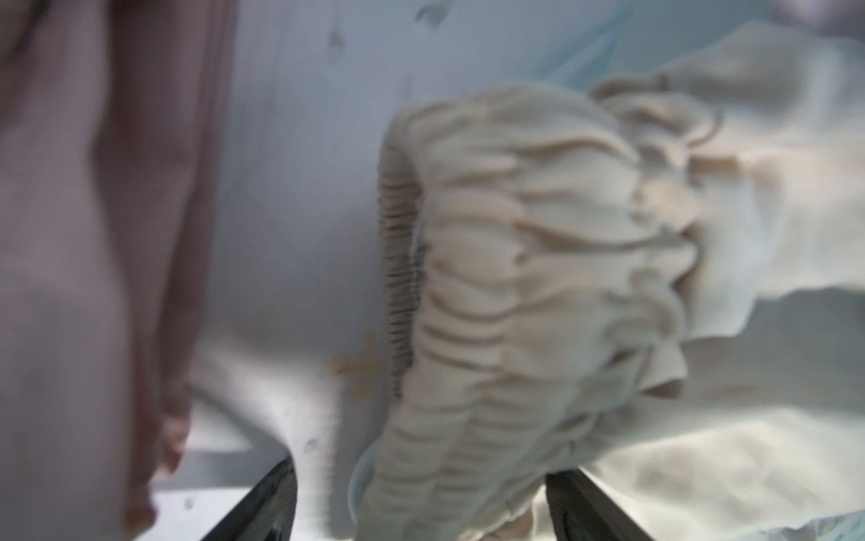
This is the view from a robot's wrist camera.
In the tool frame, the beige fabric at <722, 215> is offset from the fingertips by 0.060m to the right, 0.074m up and 0.002m back.
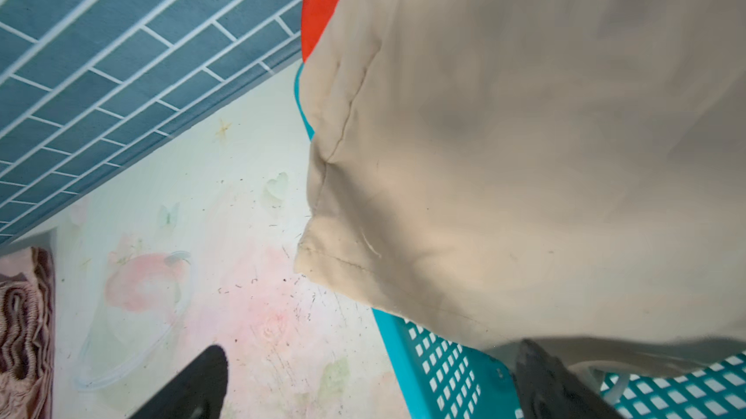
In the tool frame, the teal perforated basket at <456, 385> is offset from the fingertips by 0.066m to the right, 0.126m down and 0.066m forward.
